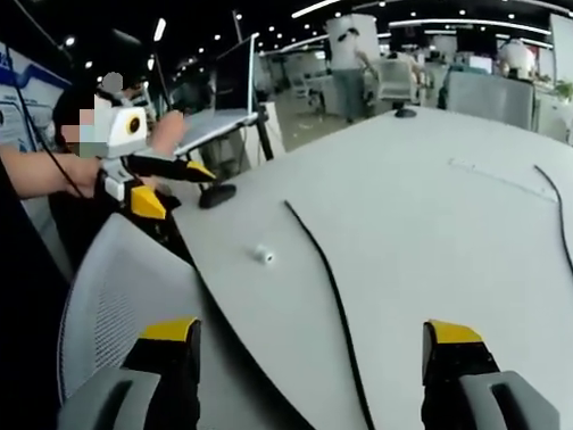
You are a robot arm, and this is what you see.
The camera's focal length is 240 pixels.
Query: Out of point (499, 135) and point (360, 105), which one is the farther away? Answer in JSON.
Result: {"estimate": "point (360, 105)"}
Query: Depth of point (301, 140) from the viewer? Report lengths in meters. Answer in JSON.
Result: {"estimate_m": 3.22}
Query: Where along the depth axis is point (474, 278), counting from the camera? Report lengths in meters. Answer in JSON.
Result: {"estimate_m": 0.23}
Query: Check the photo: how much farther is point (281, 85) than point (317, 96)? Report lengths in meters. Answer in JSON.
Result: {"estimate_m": 0.76}
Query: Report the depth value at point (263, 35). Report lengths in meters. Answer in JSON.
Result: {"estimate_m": 4.45}
